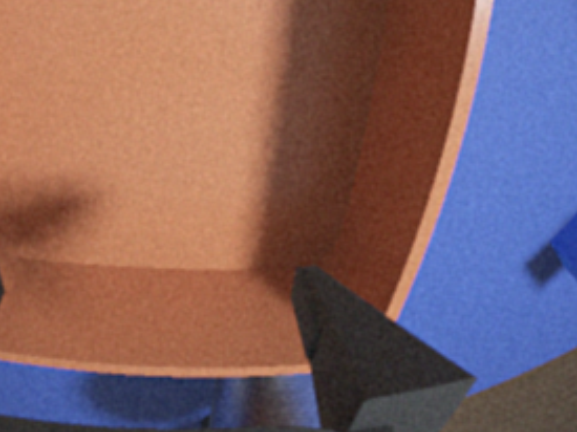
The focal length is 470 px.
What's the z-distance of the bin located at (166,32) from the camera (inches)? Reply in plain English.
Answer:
I'd estimate 7.0 inches.
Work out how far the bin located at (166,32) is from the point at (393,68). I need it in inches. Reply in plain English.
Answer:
It's about 3.9 inches.
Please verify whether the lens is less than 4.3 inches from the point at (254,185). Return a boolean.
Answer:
False
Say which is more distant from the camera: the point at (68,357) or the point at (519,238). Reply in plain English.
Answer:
Farther: the point at (519,238)
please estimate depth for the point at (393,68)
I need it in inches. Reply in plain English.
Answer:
The camera is 7.6 inches from the point at (393,68).
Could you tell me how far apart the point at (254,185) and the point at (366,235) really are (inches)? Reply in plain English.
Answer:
My estimate is 2.4 inches.
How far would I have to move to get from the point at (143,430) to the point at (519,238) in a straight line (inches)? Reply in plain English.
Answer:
The distance is about 11.7 inches.
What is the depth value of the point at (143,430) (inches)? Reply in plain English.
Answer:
I'd say 2.9 inches.
